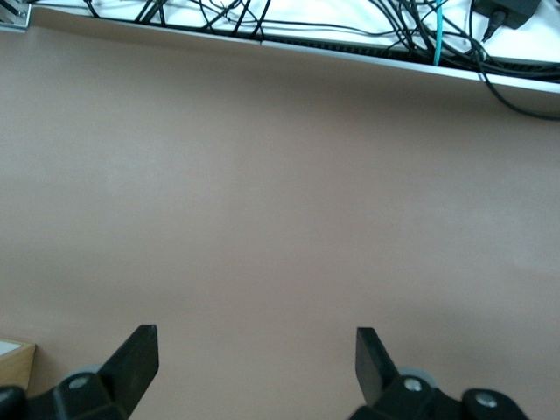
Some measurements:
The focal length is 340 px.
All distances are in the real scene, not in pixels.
Operator: Please compute the straight-line distance between the spot at pixel (235, 236) and the spot at pixel (185, 217).
Robot: 88 mm.
Operator: What is the Euclidean distance between the spot at pixel (327, 33) and the spot at pixel (101, 372)?
Robot: 582 mm.
Operator: Depth to the spot at pixel (102, 287), please.
Robot: 556 mm.
Operator: What's farther from the viewpoint: the spot at pixel (76, 256) or the spot at pixel (59, 388)?
Robot: The spot at pixel (76, 256).
Operator: Please tell me the depth of the spot at pixel (185, 217) as seen from the camera.
Robot: 556 mm.
Operator: Tell me the distance from the camera to the spot at pixel (235, 236).
Robot: 551 mm.
